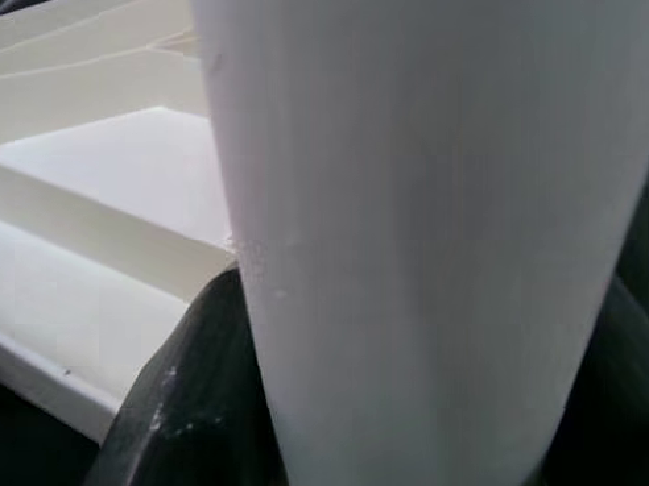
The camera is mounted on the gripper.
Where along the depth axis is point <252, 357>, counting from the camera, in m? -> 0.063
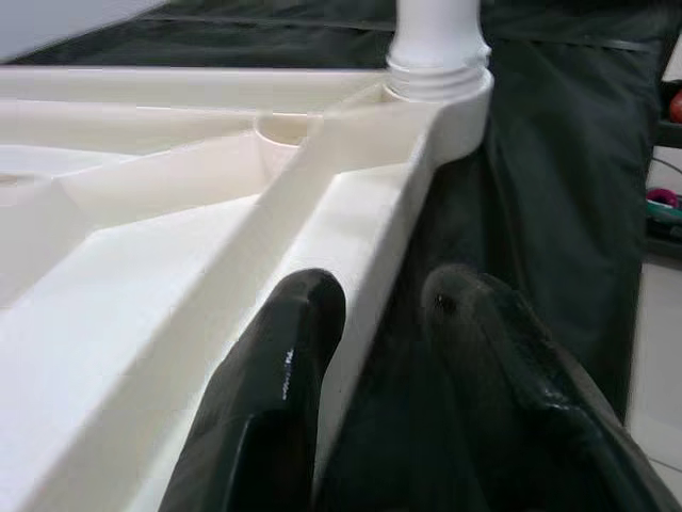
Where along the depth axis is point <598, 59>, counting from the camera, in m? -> 0.286
